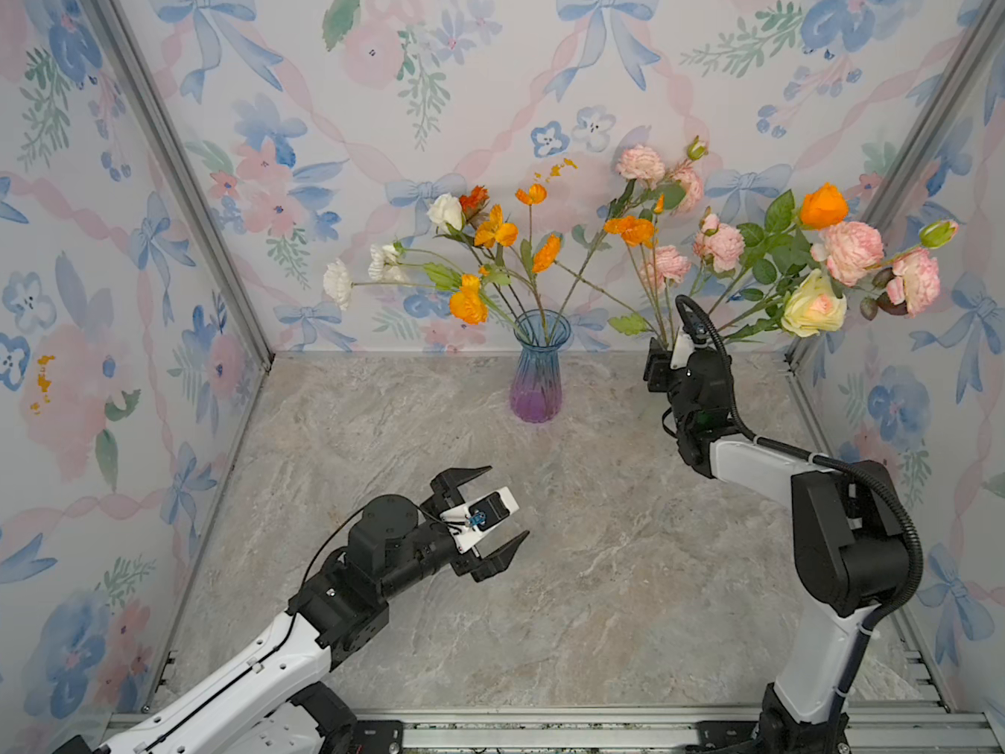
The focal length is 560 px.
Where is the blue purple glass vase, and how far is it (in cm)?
(536, 397), 108.3 cm
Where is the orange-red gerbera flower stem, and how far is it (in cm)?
(472, 206), 88.3 cm
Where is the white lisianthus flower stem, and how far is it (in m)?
(390, 262), 0.813 m
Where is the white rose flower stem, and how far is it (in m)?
(446, 211), 0.838 m
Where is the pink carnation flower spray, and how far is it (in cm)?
(683, 191), 91.0 cm
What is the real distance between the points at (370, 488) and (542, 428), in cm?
35.1
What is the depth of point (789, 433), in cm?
110.6
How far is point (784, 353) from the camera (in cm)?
126.8
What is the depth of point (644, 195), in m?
0.924
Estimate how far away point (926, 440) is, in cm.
90.3
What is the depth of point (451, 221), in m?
0.844
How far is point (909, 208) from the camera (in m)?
0.942
